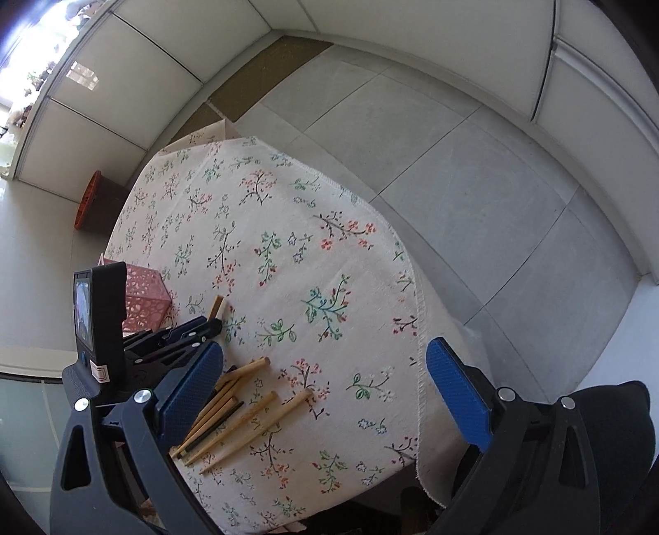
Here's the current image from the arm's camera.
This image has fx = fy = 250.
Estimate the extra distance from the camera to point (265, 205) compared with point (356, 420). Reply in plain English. 7.5cm farther.
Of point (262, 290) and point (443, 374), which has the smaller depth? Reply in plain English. Point (443, 374), by the look of it.
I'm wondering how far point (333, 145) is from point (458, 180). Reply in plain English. Just about 30.3cm.
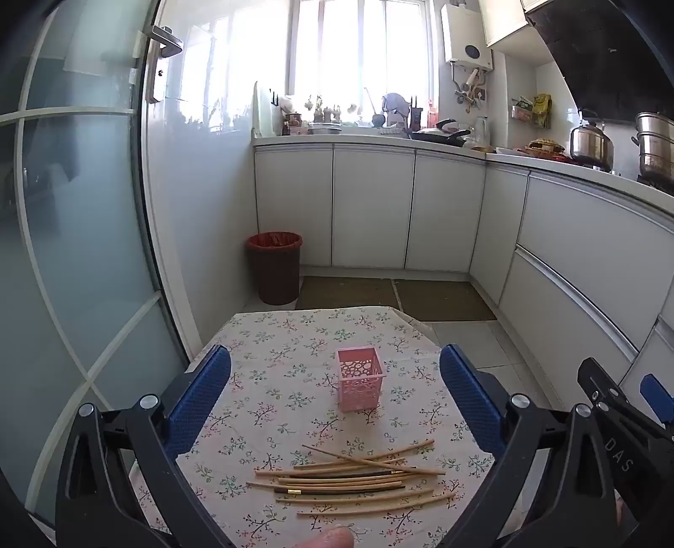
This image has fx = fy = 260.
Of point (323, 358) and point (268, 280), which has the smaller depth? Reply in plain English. Point (323, 358), by the look of it.
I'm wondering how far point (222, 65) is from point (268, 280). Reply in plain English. Just about 95.8cm.
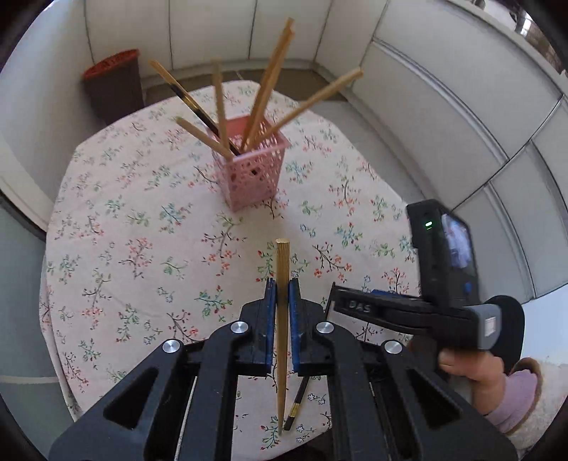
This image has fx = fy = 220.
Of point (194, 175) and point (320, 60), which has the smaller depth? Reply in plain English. Point (194, 175), by the look of it.
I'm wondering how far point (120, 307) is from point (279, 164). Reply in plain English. Just about 27.8cm.
